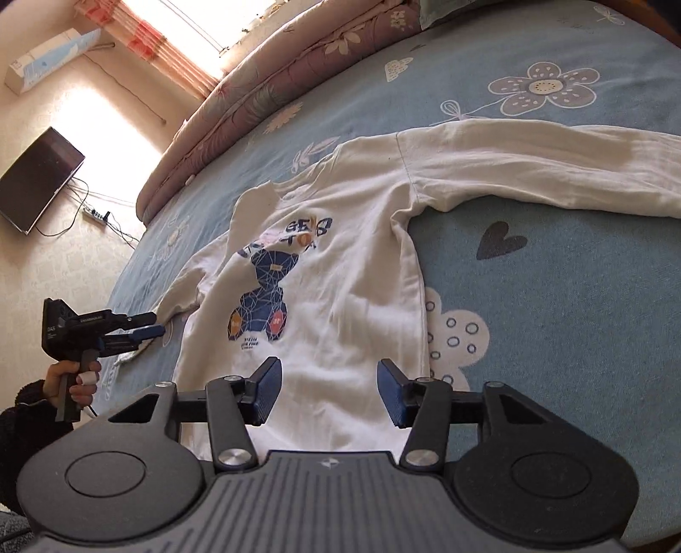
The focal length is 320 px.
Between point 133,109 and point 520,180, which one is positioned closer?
point 520,180

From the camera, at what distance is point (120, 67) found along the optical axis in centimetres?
186.4

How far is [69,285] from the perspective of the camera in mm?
1507

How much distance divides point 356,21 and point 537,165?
32.73 inches

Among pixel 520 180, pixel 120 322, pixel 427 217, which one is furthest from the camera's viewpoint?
pixel 120 322

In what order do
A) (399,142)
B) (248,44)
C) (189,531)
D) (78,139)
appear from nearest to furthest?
1. (189,531)
2. (399,142)
3. (78,139)
4. (248,44)

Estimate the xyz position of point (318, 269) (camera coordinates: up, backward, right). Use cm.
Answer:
(2.5, -34.3, -1.3)

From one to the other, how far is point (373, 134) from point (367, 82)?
264 mm

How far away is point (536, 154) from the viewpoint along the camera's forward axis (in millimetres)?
214

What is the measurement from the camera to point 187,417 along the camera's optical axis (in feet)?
0.302

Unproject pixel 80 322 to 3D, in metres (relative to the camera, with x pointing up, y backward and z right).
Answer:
(-0.042, -0.336, -0.345)

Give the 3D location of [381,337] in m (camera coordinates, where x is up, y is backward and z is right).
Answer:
(-0.035, -0.245, 0.040)

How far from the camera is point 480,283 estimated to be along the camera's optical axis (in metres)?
0.220

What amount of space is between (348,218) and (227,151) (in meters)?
0.943

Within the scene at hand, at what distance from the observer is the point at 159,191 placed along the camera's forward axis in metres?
1.369

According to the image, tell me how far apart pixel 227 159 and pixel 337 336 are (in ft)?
2.997

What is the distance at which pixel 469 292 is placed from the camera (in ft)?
0.729

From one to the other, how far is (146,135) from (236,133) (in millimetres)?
1807

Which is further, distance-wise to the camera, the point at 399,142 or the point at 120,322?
the point at 120,322

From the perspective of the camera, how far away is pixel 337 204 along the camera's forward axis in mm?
372

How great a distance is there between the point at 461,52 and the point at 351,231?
0.443 metres

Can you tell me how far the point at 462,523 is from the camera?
1.45 inches

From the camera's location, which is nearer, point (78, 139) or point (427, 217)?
point (427, 217)
